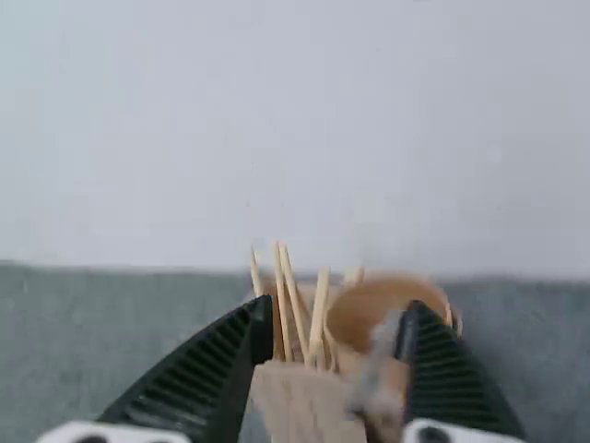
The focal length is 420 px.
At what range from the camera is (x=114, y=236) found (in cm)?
59.6

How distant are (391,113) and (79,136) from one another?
35.8 centimetres

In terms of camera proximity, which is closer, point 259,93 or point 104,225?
point 259,93

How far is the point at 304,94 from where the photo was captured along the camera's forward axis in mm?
420

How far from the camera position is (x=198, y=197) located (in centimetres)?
52.4

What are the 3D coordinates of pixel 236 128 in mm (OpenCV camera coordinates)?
(-59, -97, 458)

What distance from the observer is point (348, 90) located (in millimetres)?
407

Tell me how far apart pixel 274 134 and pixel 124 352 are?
310 millimetres

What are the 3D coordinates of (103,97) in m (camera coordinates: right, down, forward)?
(-0.204, -0.131, 0.459)

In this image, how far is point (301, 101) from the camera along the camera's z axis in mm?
425

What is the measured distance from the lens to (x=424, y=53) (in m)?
0.37

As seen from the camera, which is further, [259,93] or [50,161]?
[50,161]

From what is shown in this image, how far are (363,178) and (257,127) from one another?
0.420ft

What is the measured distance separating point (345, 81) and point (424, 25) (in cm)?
8.3

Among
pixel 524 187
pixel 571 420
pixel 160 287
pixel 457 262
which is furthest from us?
pixel 160 287

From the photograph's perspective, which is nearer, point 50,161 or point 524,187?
point 524,187

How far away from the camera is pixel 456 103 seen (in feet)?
1.27

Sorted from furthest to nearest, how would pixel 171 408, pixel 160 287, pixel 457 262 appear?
pixel 160 287, pixel 457 262, pixel 171 408

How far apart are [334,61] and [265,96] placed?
7.8 centimetres

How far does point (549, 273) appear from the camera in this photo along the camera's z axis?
446 mm

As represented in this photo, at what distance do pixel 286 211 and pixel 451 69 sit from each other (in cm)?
23.7

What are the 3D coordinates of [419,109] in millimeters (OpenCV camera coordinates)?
(123, -103, 400)

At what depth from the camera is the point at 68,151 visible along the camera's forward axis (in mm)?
514
